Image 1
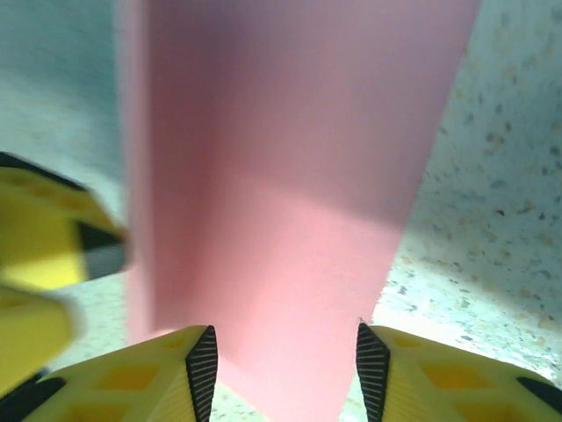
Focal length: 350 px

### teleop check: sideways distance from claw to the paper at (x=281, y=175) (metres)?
Close to 0.002 m left.

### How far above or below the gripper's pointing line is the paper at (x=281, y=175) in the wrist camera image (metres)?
Just 0.024 m up.

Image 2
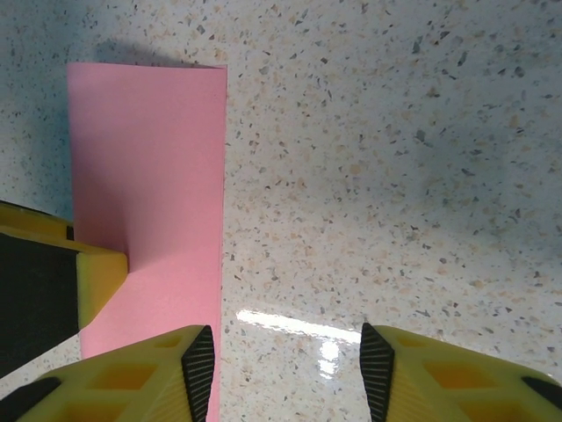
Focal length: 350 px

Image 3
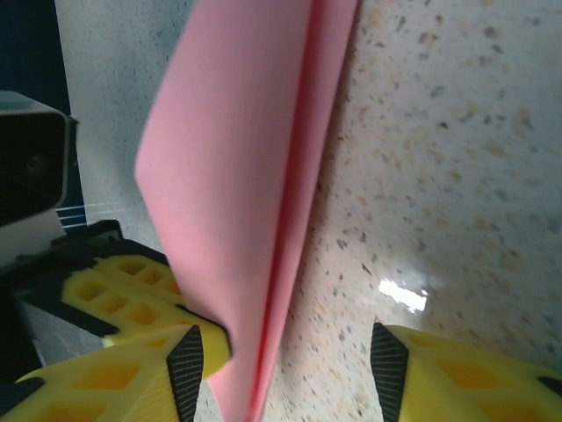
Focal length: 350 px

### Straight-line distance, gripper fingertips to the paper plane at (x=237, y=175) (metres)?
0.049 m from the fingertips.

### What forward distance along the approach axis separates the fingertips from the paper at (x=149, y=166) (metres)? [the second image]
Approximately 0.106 m.

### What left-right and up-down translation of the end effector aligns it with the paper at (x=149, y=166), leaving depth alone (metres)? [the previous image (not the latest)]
The offset is 0.072 m left and 0.015 m up.

